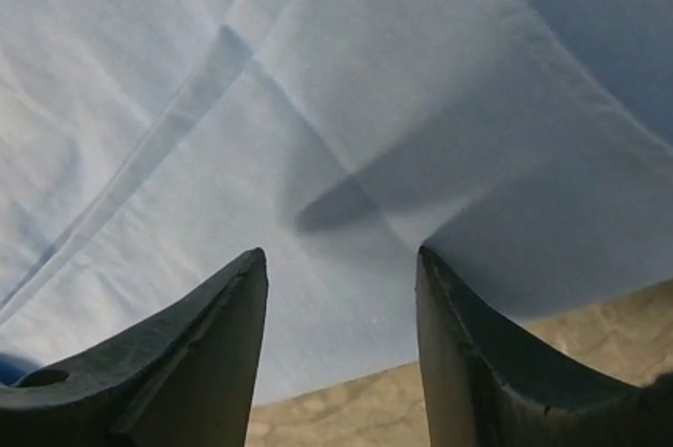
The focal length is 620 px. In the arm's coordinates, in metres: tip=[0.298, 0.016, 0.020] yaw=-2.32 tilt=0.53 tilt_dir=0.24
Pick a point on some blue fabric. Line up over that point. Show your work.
Blue fabric: pixel (153, 48)
Spot straight below the gripper: (356, 244)
Gap right in the image ~ -0.054 m
Gap up in the image ~ 0.044 m
Image right, in the arm's axes = (cos(yaw), sin(yaw)) = (cos(-2.32), sin(-2.32)) = (-0.681, -0.732)
Image up, in the arm's axes = (-sin(yaw), cos(yaw)) = (0.732, -0.681)
Move = gap right * image right + gap up * image up = -0.054 * (-0.681, -0.732) + 0.044 * (0.732, -0.681) = (0.069, 0.010) m
Target = tip + move = (0.298, 0.016) + (0.069, 0.010) = (0.367, 0.026) m
Distance to move = sqrt(0.069**2 + 0.010**2) = 0.070 m
Already lined up (within 0.02 m)? 0.070 >= 0.02, so no
